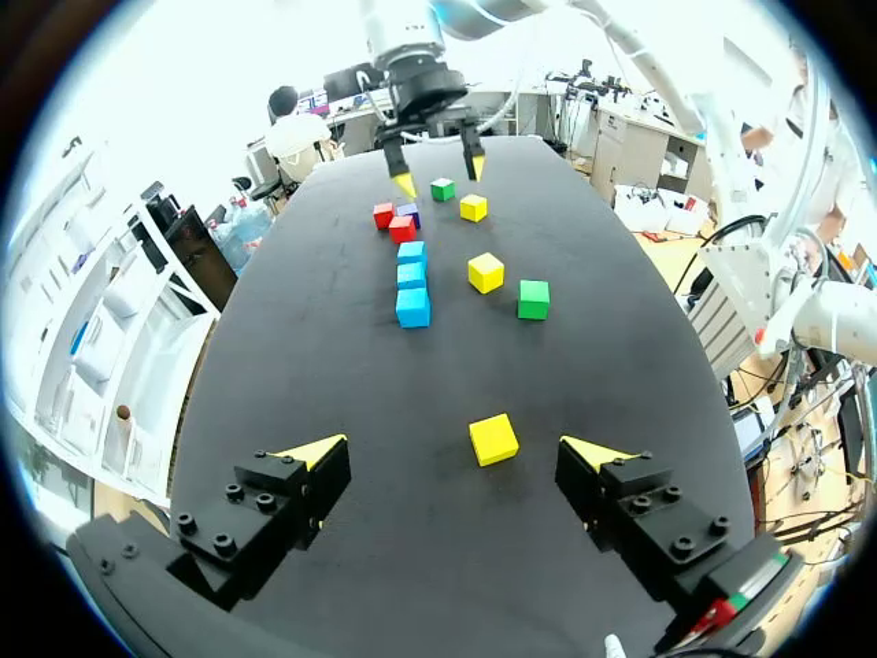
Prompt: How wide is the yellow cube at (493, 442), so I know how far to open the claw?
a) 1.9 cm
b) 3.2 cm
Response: b)

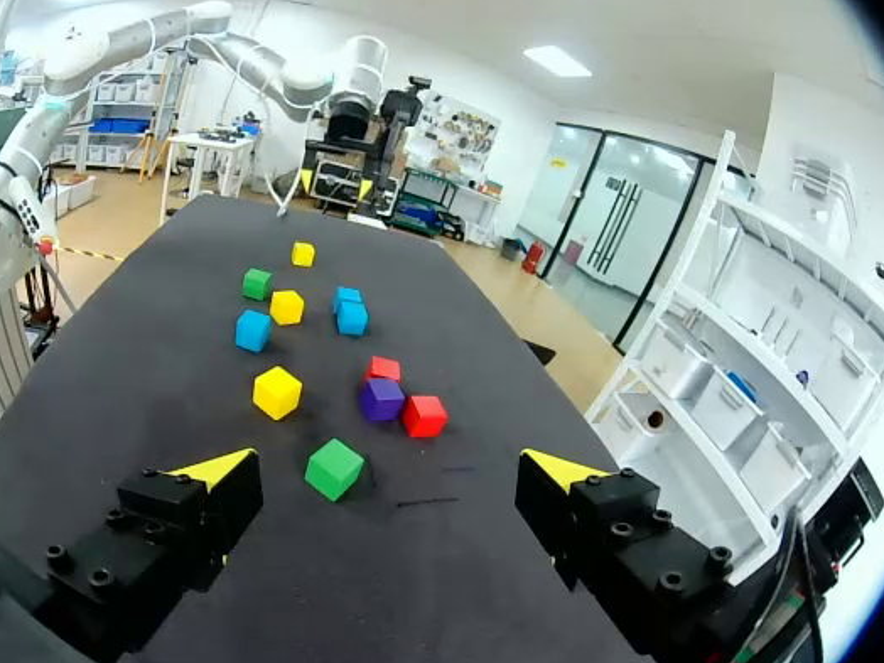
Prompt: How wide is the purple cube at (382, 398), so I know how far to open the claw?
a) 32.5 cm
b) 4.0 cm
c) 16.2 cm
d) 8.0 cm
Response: b)

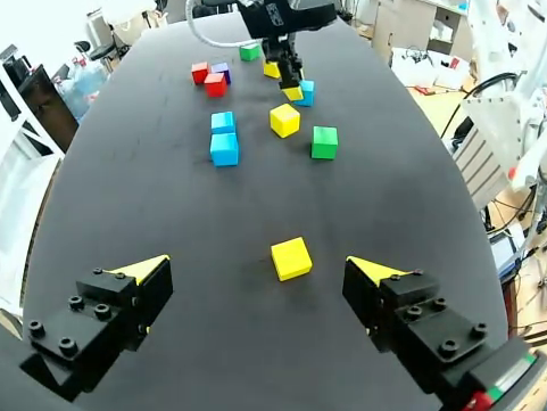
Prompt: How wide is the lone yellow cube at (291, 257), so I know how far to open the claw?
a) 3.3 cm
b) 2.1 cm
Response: a)

